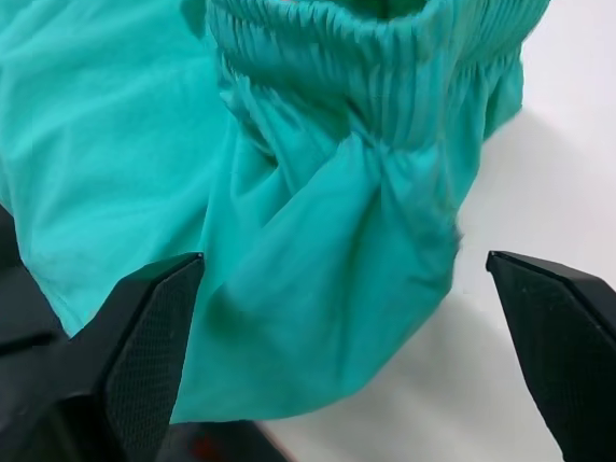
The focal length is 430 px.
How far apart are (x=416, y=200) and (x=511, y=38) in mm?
54

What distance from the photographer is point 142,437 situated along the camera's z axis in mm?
69

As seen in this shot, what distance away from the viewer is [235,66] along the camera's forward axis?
101 millimetres

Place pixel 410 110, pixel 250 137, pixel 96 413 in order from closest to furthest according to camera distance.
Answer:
pixel 96 413 → pixel 410 110 → pixel 250 137

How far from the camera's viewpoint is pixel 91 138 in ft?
0.48

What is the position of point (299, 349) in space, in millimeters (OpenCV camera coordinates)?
(-2, 30, 108)

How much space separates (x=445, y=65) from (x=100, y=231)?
4.47 inches

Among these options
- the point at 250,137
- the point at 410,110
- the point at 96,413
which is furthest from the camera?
the point at 250,137

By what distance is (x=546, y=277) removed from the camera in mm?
82

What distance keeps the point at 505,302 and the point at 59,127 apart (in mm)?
152

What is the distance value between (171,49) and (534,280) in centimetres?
14.1

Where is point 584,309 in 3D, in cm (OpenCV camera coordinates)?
(4.6, 1.3, 7.1)

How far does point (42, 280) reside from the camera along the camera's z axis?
0.14 m

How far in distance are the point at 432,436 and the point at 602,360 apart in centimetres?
12.2

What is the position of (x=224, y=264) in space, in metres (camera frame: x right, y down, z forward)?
(-0.022, 0.009, 0.112)

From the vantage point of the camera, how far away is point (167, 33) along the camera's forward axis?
0.15 meters

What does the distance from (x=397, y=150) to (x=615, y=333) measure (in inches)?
1.90

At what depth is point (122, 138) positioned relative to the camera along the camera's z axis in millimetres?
145

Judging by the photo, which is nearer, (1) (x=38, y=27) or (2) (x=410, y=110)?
(2) (x=410, y=110)

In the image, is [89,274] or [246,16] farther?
[89,274]

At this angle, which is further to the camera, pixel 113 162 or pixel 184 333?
pixel 113 162

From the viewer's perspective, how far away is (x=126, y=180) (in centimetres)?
14.0

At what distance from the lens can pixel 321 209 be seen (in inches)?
3.66
